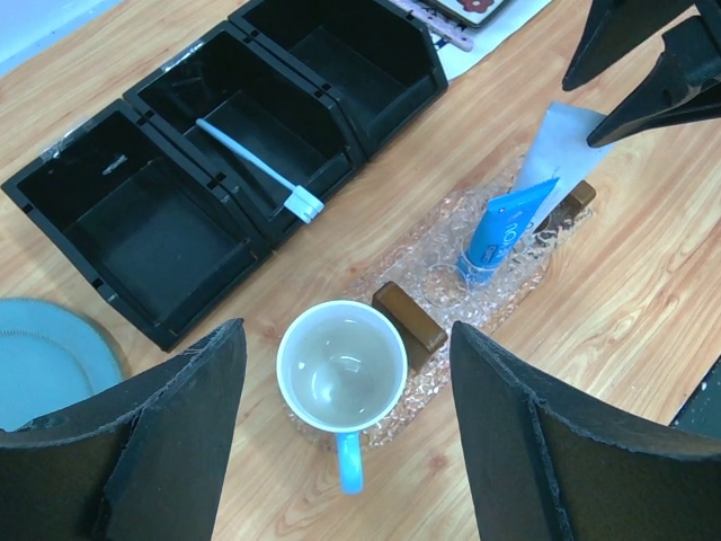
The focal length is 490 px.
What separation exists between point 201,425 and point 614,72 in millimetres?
588

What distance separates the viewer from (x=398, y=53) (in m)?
0.486

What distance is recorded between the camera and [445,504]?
37.5 centimetres

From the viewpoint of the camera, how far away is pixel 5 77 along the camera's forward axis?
0.511 metres

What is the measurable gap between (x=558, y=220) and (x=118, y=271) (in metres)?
0.378

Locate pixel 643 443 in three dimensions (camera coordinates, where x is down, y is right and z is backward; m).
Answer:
(0.024, 0.039, -0.066)

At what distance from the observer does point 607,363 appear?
41.8cm

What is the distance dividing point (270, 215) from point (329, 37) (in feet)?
0.817

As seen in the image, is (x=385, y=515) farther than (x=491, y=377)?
Yes

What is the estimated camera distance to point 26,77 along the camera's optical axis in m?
0.512

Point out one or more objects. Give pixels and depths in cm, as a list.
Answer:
- tray (429, 241): 45.4 cm
- toothbrush (302, 204): 40.0 cm
- black organizer (147, 225): 45.0 cm

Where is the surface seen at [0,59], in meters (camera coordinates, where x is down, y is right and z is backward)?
(-0.234, -0.399, -0.528)

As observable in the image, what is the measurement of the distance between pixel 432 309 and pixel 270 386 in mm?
152

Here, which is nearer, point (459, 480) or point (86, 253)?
point (459, 480)

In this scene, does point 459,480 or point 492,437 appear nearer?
point 492,437

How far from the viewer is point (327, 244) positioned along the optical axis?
451 mm

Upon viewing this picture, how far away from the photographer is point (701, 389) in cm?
41.2

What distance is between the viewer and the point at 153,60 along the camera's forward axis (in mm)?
524
